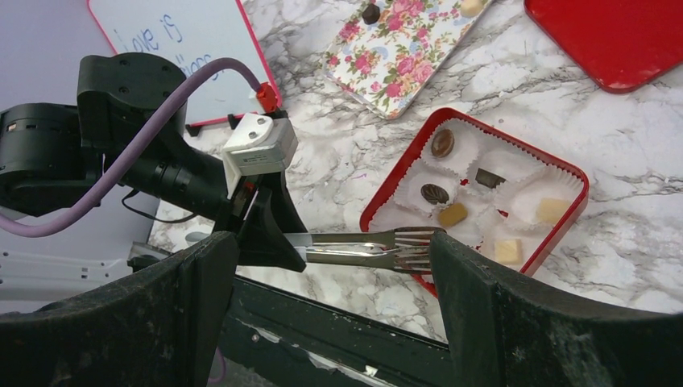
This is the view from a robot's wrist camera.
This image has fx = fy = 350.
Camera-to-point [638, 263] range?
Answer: 32.3 centimeters
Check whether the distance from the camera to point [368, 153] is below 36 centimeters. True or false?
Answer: false
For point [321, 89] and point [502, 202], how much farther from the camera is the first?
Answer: 22.9 centimeters
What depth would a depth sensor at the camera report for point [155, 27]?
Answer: 65.5 centimeters
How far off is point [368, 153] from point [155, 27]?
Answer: 48.8 centimeters
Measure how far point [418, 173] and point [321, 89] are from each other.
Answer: 26.4 centimeters
